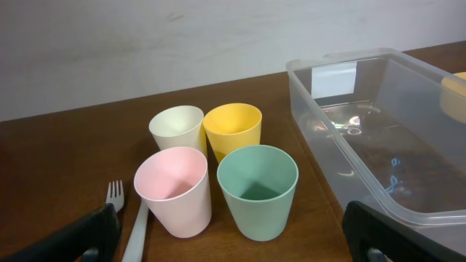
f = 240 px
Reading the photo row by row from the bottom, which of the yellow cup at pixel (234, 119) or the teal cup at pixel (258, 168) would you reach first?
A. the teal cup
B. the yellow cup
A

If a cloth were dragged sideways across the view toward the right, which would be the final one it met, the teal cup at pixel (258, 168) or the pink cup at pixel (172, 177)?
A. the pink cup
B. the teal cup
B

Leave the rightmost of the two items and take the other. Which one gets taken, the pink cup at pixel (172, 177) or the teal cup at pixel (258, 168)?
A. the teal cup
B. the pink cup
B

